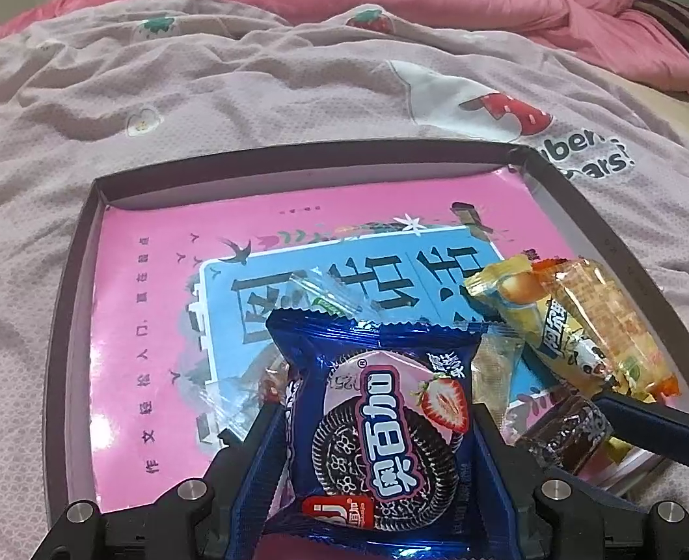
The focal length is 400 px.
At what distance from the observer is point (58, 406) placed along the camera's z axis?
0.385 ft

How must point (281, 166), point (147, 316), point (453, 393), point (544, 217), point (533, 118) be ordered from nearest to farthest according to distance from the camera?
point (453, 393) → point (147, 316) → point (281, 166) → point (544, 217) → point (533, 118)

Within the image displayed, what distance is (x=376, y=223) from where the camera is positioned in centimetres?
23.1

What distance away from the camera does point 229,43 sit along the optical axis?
383mm

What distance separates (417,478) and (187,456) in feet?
0.30

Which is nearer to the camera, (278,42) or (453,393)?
(453,393)

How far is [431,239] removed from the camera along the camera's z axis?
0.23 meters

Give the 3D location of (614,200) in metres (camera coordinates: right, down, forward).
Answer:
(0.223, -0.071, 0.277)

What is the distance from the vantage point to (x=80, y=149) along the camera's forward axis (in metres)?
0.26

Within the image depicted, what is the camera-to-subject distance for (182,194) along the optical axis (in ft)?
0.72

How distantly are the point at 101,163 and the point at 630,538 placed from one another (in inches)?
13.04

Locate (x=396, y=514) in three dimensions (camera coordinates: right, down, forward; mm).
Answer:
(13, 61, 92)

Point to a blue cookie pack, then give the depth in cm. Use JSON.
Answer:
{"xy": [387, 435], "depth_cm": 9.7}

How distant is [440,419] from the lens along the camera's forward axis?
98mm

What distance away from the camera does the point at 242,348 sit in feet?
0.56

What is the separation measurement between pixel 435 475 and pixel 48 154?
32.6 cm

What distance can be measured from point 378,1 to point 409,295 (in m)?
0.54

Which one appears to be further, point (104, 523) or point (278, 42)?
point (278, 42)
